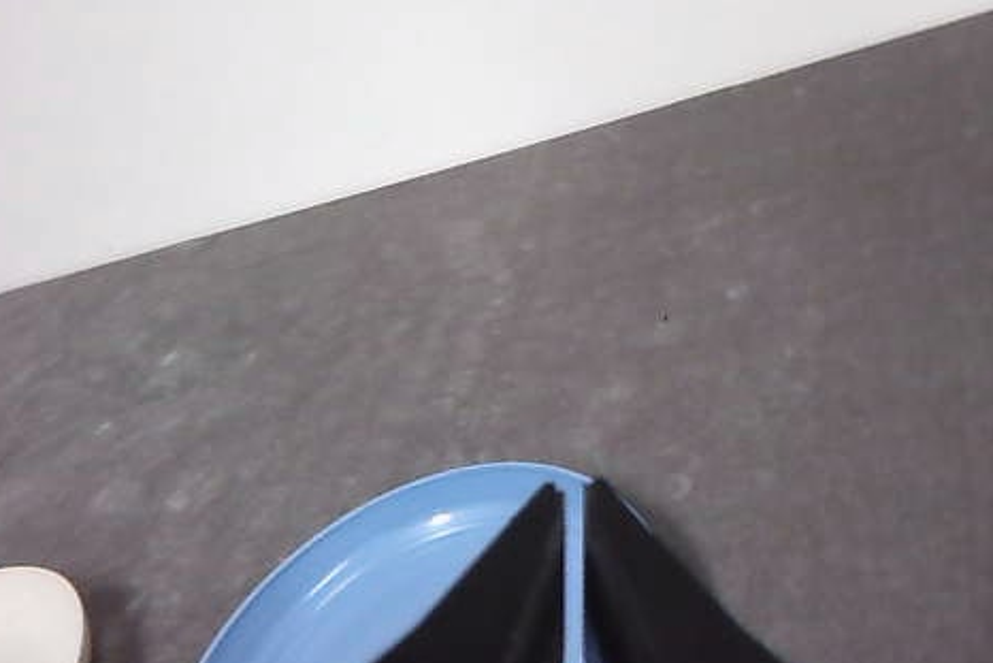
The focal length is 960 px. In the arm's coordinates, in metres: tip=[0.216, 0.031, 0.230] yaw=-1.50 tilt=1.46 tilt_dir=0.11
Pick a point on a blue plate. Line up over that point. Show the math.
Blue plate: pixel (361, 585)
Where the gripper would land: below the picture
Offset right in the picture ≈ -0.167 m
Offset up in the picture ≈ 0.214 m
Picture right, in the arm's axes = (cos(yaw), sin(yaw)) = (cos(-1.50), sin(-1.50)) = (0.071, -0.997)
Picture up, in the arm's axes = (-sin(yaw), cos(yaw)) = (0.997, 0.071)
Move = offset right · picture right + offset up · picture up = -0.167 · (0.071, -0.997) + 0.214 · (0.997, 0.071) = (0.202, 0.182) m
Target = tip + move = (0.216, 0.031) + (0.202, 0.182) = (0.418, 0.213) m
Distance to move = √(0.202² + 0.182²) = 0.272 m
Already lined up (within 0.02 m)? 0.272 ≥ 0.02, so no
